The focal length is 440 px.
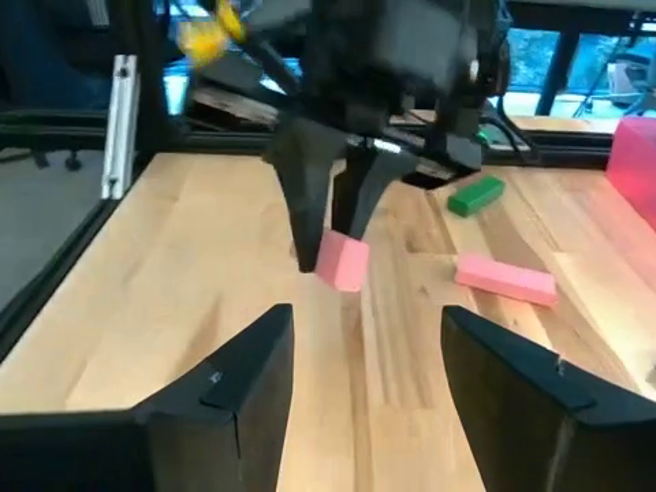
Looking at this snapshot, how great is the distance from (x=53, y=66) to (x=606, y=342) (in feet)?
8.138

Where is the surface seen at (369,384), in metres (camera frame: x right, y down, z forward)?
(0.026, 0.086, 0.275)

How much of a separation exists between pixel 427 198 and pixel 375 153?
22.4 centimetres

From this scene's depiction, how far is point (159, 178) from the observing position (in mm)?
476

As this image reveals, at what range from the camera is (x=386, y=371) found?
0.284 metres

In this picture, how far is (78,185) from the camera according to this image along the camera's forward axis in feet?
1.516

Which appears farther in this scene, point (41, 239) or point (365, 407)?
point (41, 239)

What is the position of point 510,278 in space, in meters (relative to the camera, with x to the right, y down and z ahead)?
(0.141, 0.025, 0.340)

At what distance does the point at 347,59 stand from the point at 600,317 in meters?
0.268

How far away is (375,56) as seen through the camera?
0.202 m

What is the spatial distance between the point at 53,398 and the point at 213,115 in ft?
0.615

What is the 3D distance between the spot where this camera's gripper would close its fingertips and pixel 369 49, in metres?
0.142

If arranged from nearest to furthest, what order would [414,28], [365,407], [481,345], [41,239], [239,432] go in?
[239,432] < [481,345] < [414,28] < [365,407] < [41,239]

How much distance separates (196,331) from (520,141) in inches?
17.39

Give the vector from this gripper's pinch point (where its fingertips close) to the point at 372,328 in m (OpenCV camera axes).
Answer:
(0.019, 0.040, 0.204)

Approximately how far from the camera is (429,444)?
0.244 meters

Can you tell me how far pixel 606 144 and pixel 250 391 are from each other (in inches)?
24.73

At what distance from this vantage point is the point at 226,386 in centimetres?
6.7

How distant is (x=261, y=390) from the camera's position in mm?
73

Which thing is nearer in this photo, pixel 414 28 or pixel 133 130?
pixel 414 28

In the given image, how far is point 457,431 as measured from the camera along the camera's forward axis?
0.251 metres

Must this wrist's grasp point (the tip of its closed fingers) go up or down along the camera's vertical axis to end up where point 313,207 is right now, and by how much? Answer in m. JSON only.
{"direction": "up", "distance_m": 0.039}

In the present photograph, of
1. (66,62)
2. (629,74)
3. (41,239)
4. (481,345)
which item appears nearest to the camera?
(481,345)

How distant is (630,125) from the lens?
491 millimetres

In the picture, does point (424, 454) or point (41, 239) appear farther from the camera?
point (41, 239)

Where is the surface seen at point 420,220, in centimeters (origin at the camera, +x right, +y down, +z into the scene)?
(8.9, -2.4, 42.7)

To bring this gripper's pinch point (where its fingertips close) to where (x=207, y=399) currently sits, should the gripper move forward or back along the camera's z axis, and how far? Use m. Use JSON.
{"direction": "back", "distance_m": 0.047}
